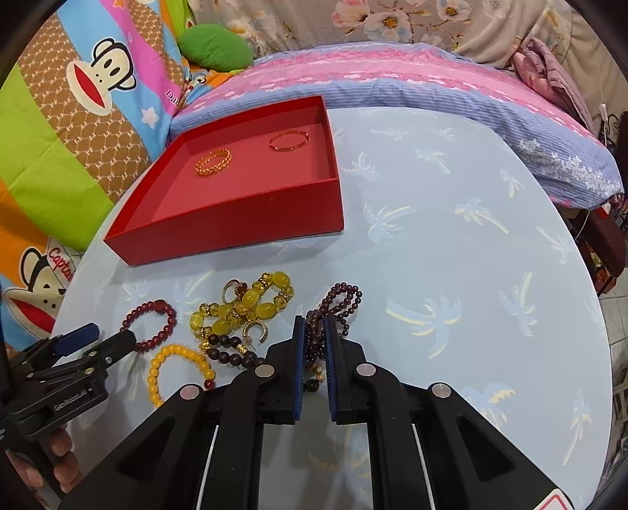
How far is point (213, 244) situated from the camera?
0.196 metres

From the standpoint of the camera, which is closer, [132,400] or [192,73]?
[132,400]

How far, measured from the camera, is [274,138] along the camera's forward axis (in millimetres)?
316

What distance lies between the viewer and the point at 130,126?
1.092 ft

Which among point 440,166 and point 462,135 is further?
point 462,135

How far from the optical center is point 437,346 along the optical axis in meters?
0.130

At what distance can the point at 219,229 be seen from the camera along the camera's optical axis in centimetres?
18.1

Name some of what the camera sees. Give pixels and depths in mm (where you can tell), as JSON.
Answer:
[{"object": "dark purple bead strand", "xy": [334, 306]}, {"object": "yellow bead bracelet", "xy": [176, 365]}, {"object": "round table", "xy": [451, 274], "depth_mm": 155}, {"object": "dark brown bead bracelet", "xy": [232, 353]}]

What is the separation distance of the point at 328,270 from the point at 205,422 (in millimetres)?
134

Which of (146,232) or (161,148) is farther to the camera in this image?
(161,148)

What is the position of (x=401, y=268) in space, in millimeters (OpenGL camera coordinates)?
(61, -3, -165)

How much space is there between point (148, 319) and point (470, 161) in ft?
1.245

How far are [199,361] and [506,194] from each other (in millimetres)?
317

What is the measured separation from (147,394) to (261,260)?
14.8cm

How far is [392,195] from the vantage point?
20.9 centimetres

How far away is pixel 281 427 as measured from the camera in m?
0.118

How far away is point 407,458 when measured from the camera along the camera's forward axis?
38 mm

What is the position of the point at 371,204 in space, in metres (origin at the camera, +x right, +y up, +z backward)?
(0.050, 0.052, -0.206)
